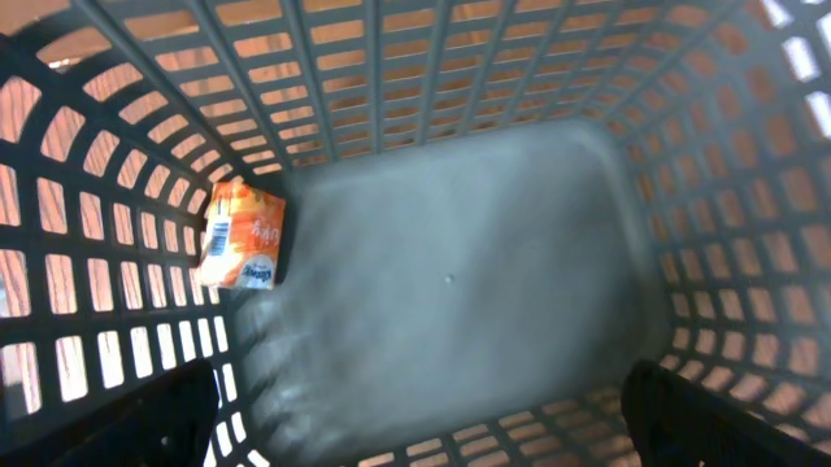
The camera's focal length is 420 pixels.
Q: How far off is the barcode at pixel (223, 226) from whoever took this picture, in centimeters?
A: 30 centimeters
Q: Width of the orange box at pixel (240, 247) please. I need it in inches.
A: 2 inches
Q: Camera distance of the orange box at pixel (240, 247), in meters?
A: 0.30 meters
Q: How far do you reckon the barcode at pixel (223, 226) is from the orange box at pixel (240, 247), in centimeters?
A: 2 centimeters
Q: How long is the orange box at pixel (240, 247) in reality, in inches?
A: 3 inches
